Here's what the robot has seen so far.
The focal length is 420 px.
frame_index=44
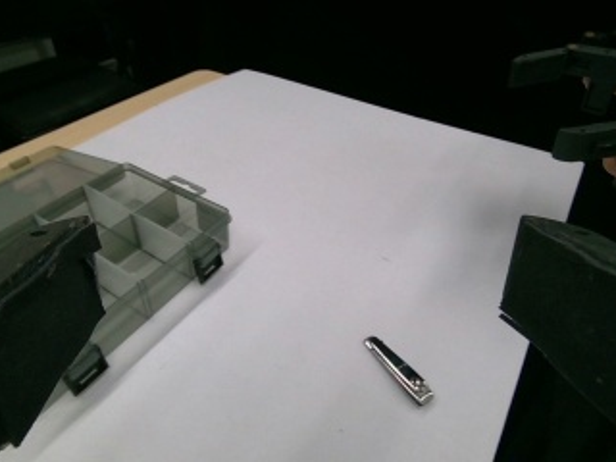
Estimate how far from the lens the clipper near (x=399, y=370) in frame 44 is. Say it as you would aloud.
Twenty-eight centimetres

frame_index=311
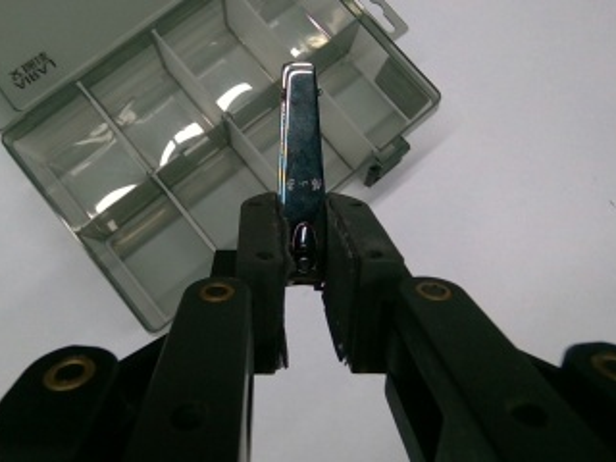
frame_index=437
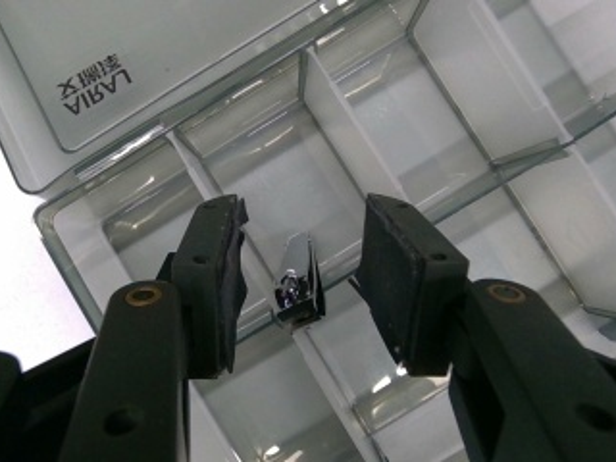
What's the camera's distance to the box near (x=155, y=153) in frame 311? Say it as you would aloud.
Twenty-five centimetres

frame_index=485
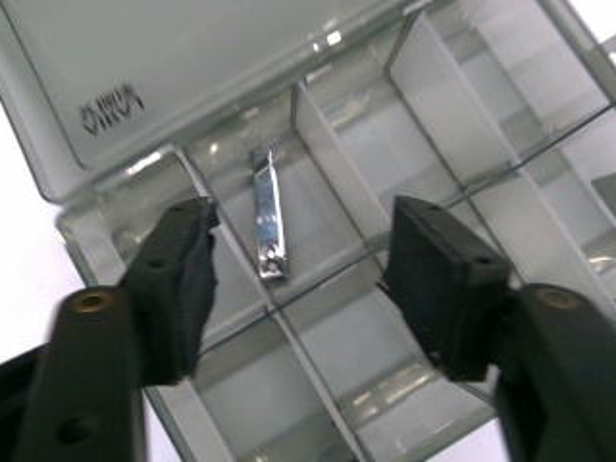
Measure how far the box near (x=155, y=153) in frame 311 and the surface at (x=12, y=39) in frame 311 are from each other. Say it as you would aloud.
Eleven centimetres

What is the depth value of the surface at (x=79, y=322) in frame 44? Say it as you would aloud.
Eight centimetres

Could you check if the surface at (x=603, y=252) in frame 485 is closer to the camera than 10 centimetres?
No

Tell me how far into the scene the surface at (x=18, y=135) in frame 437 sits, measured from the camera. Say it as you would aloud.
Thirteen centimetres

